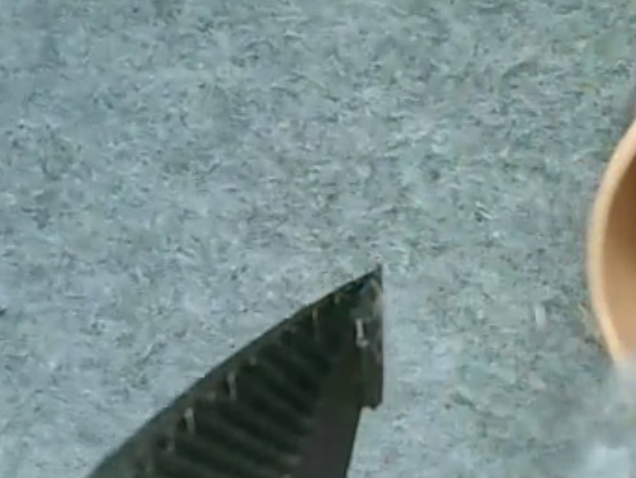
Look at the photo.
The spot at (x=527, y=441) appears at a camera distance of 8.8in.
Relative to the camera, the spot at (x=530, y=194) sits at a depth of 8.2in.
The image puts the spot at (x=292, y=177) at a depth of 8.9in.
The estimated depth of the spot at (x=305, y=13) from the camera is 8.5in.
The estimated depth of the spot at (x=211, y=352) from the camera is 9.6in.
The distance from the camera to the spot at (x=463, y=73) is 8.1in.
